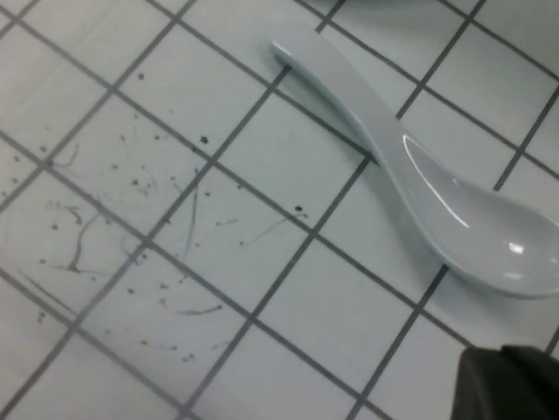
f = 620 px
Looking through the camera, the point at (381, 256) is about 23.6 cm away.
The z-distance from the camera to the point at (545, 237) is 24.4 cm.
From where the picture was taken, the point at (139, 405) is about 20.7 cm away.
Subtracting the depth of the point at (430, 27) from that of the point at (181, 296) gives -5.0 cm.
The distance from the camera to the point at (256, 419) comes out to 21.1 cm.
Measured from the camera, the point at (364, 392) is 21.9 cm away.
